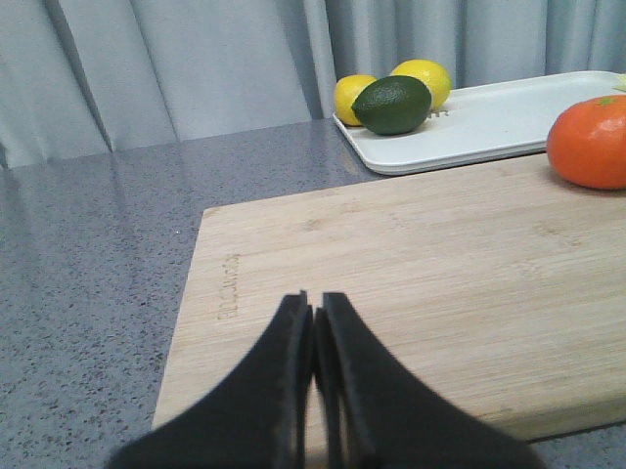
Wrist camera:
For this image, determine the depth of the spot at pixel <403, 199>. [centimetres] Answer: 34.0 centimetres
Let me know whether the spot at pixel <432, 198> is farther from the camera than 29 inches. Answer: No
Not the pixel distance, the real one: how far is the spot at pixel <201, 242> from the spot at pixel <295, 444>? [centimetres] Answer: 25.6 centimetres
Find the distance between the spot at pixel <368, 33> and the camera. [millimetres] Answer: 624 millimetres
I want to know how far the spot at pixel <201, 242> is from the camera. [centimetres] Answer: 31.5 centimetres
